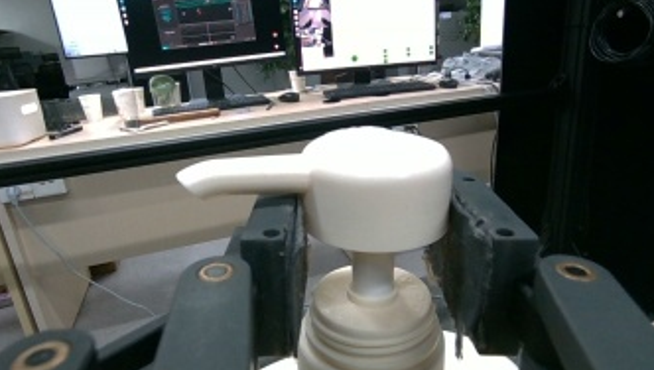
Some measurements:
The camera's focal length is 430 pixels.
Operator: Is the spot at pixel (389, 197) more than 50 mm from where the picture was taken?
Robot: yes
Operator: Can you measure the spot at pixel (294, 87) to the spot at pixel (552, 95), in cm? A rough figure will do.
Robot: 100 cm
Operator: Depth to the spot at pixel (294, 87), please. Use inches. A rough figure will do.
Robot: 71 in
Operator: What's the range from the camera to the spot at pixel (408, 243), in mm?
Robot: 86 mm
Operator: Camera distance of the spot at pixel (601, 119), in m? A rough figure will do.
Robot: 1.18 m
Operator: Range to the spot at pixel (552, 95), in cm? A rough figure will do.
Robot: 118 cm
